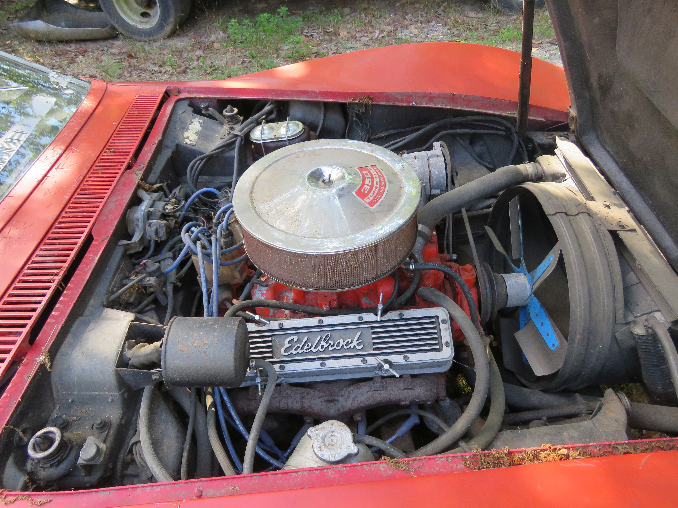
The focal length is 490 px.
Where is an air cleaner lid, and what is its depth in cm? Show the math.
Pixel: (326, 196)
Edge pixels: (234, 203), (419, 190)
Size in the image = √((419 - 234)² + (203 - 190)²) = 185 px
Actual size ≈ 33.1 cm
Depth = focal length × actual size / size in the image = 490 × 33.1 / 185 = 87.7 cm
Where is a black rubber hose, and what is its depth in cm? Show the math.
Pixel: (480, 375)
Edge pixels: (449, 448), (461, 309)
Size in the image = √((461 - 449)² + (448 - 309)²) = 140 px
Actual size ≈ 24.8 cm
Depth = focal length × actual size / size in the image = 490 × 24.8 / 140 = 86.8 cm
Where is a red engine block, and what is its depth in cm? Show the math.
Pixel: (374, 290)
Edge pixels: (254, 298), (476, 280)
Size in the image = √((476 - 254)² + (298 - 280)²) = 223 px
Actual size ≈ 47.7 cm
Depth = focal length × actual size / size in the image = 490 × 47.7 / 223 = 104.8 cm
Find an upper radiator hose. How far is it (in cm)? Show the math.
Pixel: (482, 191)
Edge pixels: (418, 223), (556, 158)
Size in the image = √((556 - 418)² + (223 - 158)²) = 153 px
Actual size ≈ 33.9 cm
Depth = focal length × actual size / size in the image = 490 × 33.9 / 153 = 108.6 cm
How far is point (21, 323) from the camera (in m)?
0.860
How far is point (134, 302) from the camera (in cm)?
101.7
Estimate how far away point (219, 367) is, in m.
0.785
